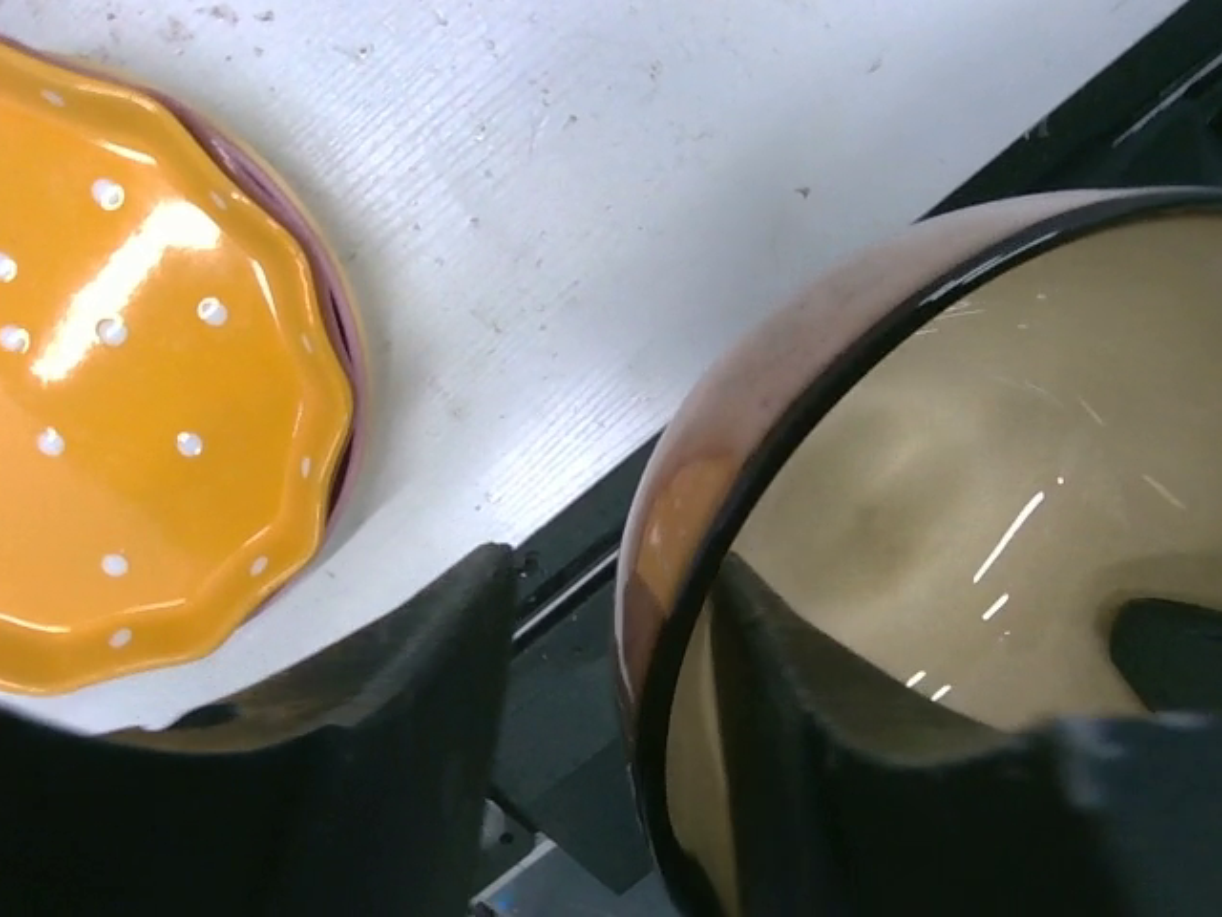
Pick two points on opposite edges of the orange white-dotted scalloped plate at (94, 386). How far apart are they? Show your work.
True span ≈ 18.7 cm
Edge pixels: (93, 77), (93, 681)
Span in the image = 681 − 77 = 604 px
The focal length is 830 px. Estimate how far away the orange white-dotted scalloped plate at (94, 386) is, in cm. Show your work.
Distance from the camera = focal length × true span / span in the image = 830 × 18.7 / 604 = 25.7 cm
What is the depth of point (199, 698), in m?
0.346
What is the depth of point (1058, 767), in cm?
3.2
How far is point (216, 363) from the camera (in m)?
0.262
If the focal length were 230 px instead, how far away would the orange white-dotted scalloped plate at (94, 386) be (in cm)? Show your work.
Distance from the camera = focal length × true span / span in the image = 230 × 18.7 / 604 = 7.1 cm
